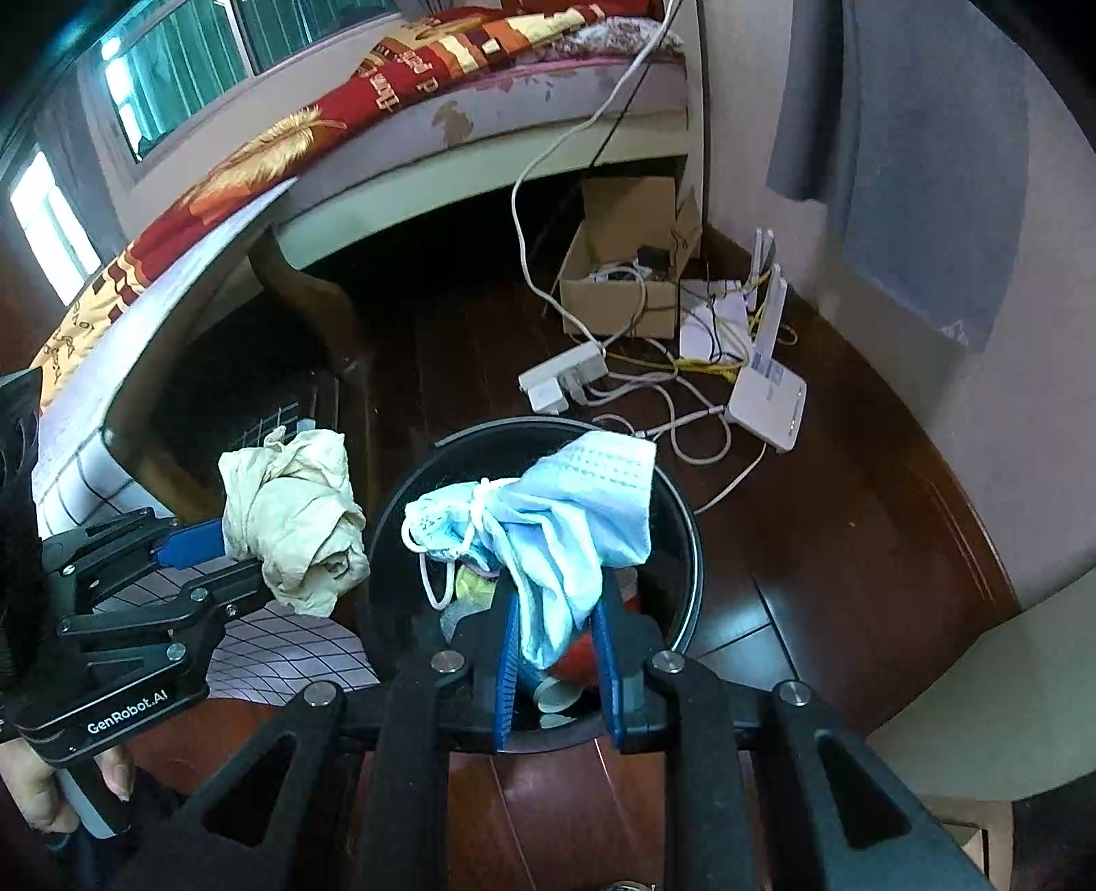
To get to the white router in this view, which way must the cloth wad slide, left or right?
A: left B: right
=> B: right
If the robot picked up the power strip and carried it to the crumpled blue face mask, would that object end up farther from the camera or closer to it than where it started?
A: farther B: closer
=> B: closer
i need to know: does the cloth wad go farther from the camera or closer to the camera when it's moved to the power strip?
A: farther B: closer
=> A: farther
Pretend the robot grabs the crumpled blue face mask and brings it to the cloth wad. Does the gripper carry it left or right in the frame?
A: right B: left
=> B: left
For the bin at (677, 499) to reach the location of the white router at (768, 405), what distances along the camera's left/right, up/down and forward/back are needed?
A: 23 centimeters right, 11 centimeters up, 27 centimeters forward B: 23 centimeters left, 11 centimeters down, 27 centimeters forward C: 23 centimeters right, 11 centimeters down, 27 centimeters forward D: 23 centimeters left, 11 centimeters up, 27 centimeters forward
=> A: 23 centimeters right, 11 centimeters up, 27 centimeters forward
